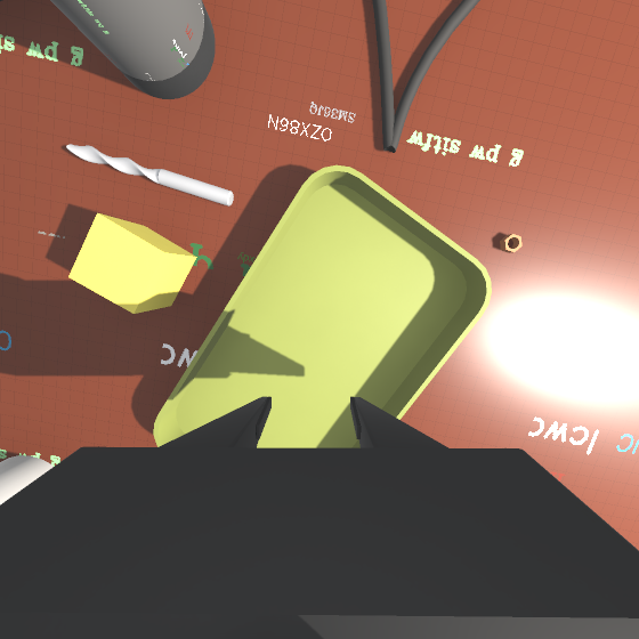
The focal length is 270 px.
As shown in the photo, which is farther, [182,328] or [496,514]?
[182,328]

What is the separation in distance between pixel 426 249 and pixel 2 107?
0.845 feet

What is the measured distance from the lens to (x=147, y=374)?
0.595ft

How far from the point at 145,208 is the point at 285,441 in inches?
6.79

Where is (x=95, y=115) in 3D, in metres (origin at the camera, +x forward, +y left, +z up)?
(0.156, 0.128, 0.117)

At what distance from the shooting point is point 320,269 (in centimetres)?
16.7

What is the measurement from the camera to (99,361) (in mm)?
180

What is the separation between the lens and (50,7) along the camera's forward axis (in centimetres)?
14.7

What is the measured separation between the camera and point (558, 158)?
15.9 cm

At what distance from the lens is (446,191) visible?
6.39 inches

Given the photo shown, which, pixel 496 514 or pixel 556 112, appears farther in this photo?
pixel 556 112

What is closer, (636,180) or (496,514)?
(496,514)

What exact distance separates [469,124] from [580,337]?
15.0 centimetres

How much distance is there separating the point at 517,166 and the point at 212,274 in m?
0.19

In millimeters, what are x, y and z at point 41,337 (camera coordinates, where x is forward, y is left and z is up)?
(177, 181, -12)

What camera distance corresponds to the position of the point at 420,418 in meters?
0.19

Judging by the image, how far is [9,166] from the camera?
160 mm
